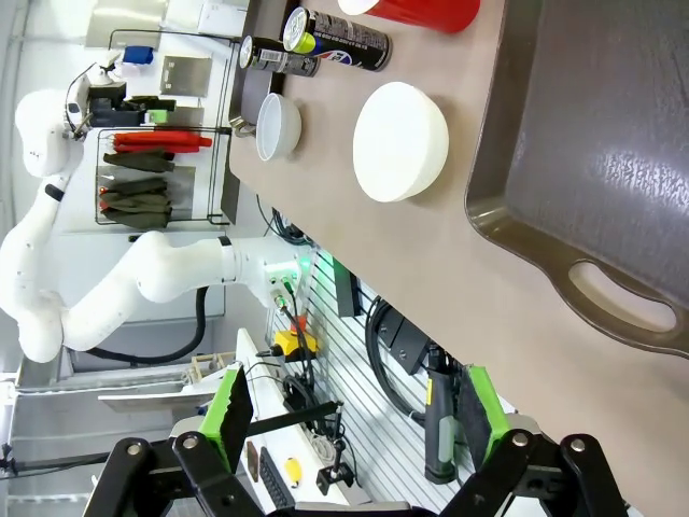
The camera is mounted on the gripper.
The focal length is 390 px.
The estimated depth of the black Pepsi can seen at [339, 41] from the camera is 36.6 centimetres.
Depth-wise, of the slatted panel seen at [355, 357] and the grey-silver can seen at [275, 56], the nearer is the grey-silver can.
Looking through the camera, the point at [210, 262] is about 83.2 centimetres away.
